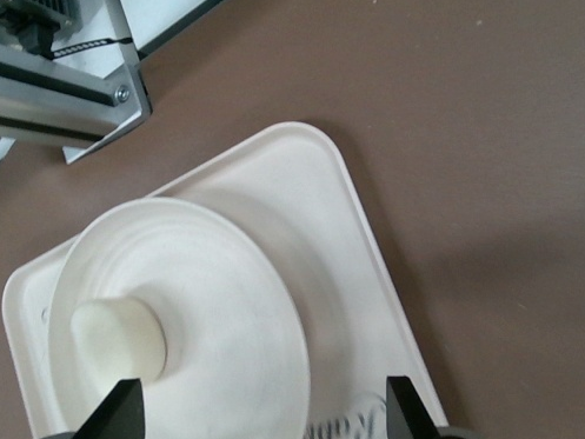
What is the projected distance from the fingertips to the bun along the approach direction? Reply in plain English.
13.0 centimeters.
Give me the fingertip distance to the tray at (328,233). Reply in plain English.
11.3 centimeters, roughly.
How much space is there between your fingertips and the plate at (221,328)? Reply in plain English.
13.1 centimeters away.
Left/right offset of the bun with respect to the end effector? Reply in plain English.
Should be 10.2 centimeters to the left.
